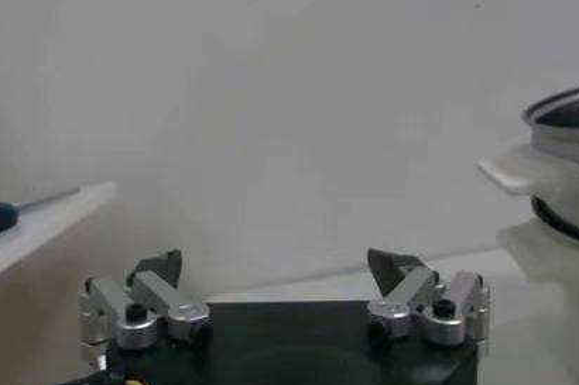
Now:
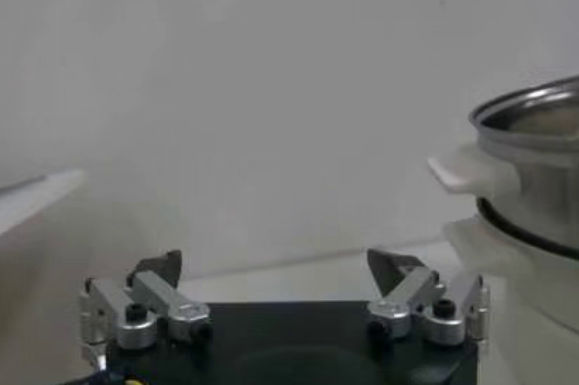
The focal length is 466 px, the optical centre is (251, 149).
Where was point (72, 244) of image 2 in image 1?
[104, 257]
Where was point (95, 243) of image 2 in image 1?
[126, 255]
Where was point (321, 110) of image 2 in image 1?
[353, 116]
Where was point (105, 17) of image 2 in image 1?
[134, 29]
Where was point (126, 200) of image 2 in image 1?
[157, 212]
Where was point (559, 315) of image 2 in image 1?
out of view
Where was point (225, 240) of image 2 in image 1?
[257, 250]
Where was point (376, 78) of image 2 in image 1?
[409, 82]
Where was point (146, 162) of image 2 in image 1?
[176, 173]
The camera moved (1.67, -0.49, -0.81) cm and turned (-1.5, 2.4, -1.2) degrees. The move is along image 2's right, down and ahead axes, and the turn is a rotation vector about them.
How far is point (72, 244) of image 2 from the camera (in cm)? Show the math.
In image 1: (104, 257)
Lens distortion: small
Without the rotation = (104, 257) rotated by (1.5, -2.4, 1.2) degrees = (81, 242)
Parallax in x = 81 - 72 = 9 px, too small to triangulate
Estimated depth ~ 73.2 cm
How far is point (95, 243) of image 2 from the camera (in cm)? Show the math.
In image 1: (126, 255)
Lens distortion: small
Without the rotation = (126, 255) rotated by (1.5, -2.4, 1.2) degrees = (103, 241)
Parallax in x = 103 - 95 = 8 px, too small to triangulate
Estimated depth ~ 72.7 cm
